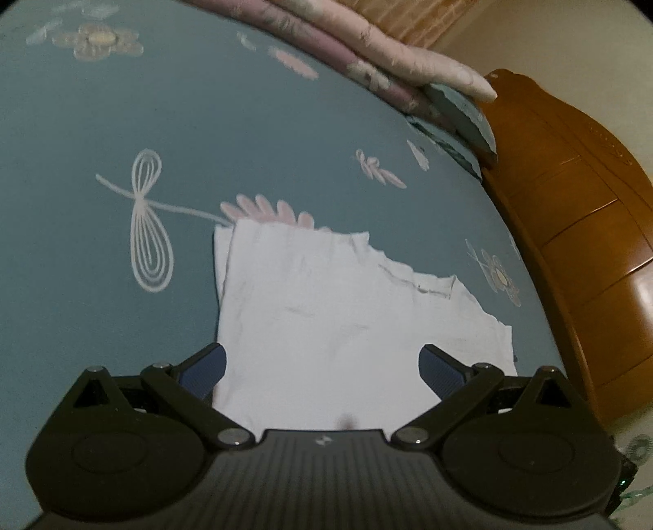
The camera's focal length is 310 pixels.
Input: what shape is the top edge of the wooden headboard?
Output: its top edge is curved and wavy.
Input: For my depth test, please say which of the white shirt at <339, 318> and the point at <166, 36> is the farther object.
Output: point at <166, 36>
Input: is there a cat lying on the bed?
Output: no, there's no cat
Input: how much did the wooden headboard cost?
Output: i can't tell the price of the headboard from a photo.
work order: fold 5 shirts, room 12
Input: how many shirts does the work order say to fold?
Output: 5 shirts
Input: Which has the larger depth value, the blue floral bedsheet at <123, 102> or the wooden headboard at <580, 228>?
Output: wooden headboard
